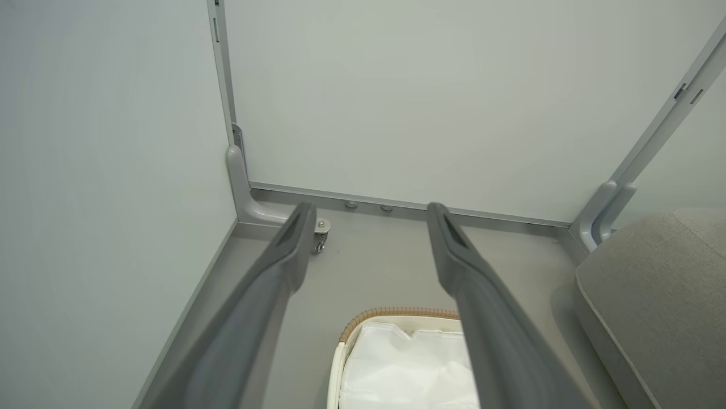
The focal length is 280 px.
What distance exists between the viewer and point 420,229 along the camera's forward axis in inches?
31.28

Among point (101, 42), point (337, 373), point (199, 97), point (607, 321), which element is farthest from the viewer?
point (607, 321)

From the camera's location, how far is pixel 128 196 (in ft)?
0.96

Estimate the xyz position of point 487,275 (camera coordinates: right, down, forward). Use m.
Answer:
(0.034, 0.022, 0.074)

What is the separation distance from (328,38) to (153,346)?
0.57 meters

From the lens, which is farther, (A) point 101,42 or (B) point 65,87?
(A) point 101,42

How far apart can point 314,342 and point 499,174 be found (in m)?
0.58

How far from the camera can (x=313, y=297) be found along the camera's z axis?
583 millimetres

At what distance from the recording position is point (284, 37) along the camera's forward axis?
0.52m

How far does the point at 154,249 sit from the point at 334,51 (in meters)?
0.45

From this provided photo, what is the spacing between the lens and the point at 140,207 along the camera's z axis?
312mm

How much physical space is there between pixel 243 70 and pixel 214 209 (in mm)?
285

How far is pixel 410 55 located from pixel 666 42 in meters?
0.52

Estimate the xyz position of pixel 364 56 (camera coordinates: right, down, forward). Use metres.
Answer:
(0.004, -0.270, 0.539)

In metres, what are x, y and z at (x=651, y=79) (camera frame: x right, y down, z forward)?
(0.617, -0.246, 0.557)

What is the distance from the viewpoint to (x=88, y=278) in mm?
251

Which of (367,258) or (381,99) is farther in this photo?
(367,258)

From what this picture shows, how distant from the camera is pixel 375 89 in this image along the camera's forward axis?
577mm

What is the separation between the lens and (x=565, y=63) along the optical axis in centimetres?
54.3

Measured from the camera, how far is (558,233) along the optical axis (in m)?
0.86

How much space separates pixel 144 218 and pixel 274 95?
36.4 cm

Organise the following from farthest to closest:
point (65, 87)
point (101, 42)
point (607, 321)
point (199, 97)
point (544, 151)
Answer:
point (544, 151) → point (607, 321) → point (199, 97) → point (101, 42) → point (65, 87)
